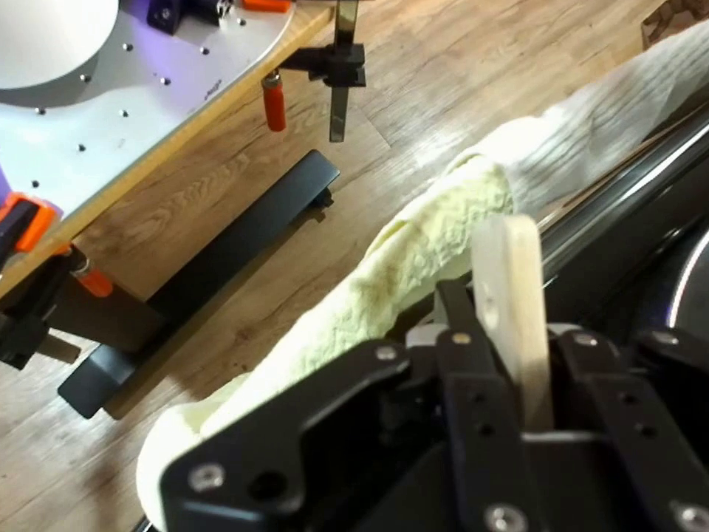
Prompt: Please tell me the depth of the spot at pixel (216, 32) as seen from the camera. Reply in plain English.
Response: Seen from the camera, the spot at pixel (216, 32) lies at a depth of 41.9 cm.

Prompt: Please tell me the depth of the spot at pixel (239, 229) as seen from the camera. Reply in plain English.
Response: Seen from the camera, the spot at pixel (239, 229) lies at a depth of 108.4 cm.

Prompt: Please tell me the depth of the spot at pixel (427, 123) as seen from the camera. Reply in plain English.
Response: Seen from the camera, the spot at pixel (427, 123) lies at a depth of 133.2 cm.

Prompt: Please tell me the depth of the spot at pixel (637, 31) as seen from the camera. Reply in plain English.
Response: Seen from the camera, the spot at pixel (637, 31) lies at a depth of 147.1 cm.

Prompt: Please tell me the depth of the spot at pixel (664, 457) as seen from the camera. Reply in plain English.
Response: Seen from the camera, the spot at pixel (664, 457) lies at a depth of 7.7 cm.

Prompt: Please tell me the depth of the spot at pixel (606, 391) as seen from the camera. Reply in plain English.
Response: Seen from the camera, the spot at pixel (606, 391) lies at a depth of 9.7 cm.

